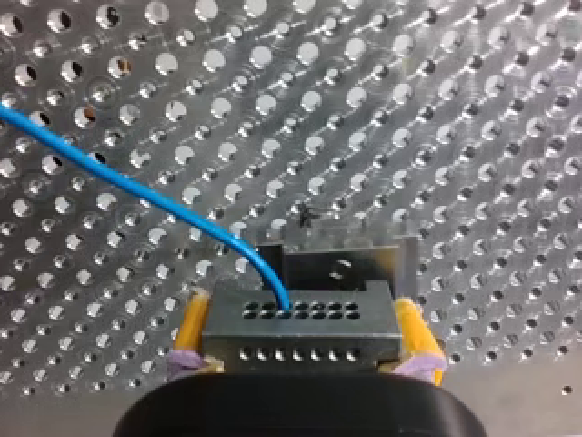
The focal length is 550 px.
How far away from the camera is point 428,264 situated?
0.28 metres

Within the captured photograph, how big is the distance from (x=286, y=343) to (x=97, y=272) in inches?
7.45

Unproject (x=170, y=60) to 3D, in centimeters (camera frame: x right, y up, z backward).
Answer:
(-5.1, 6.7, -23.5)

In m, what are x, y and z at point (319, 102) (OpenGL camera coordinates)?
(0.012, 0.051, -0.244)

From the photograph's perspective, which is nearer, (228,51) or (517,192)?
(228,51)

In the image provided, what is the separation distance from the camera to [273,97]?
0.794 ft

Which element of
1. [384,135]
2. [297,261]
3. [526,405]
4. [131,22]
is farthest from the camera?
[526,405]

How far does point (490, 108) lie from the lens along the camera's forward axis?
246mm

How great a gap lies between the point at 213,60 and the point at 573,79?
0.16 meters

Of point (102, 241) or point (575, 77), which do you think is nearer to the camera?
point (575, 77)

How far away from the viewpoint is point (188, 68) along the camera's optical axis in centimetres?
23.6

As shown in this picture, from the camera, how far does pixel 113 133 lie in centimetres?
24.9

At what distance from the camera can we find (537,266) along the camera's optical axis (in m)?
0.28

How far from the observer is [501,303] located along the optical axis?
29.1cm

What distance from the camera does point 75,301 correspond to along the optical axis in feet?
0.93

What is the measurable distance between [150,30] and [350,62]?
84 mm

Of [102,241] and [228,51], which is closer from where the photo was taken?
[228,51]

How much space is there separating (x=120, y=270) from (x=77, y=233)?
0.091ft

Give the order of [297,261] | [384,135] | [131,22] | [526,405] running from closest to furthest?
[297,261]
[131,22]
[384,135]
[526,405]

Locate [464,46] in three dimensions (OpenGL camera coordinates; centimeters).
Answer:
(7.4, 7.3, -23.4)

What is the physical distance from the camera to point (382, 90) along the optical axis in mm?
241

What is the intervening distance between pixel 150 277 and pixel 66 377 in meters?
0.08

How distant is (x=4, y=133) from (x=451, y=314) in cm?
23.6
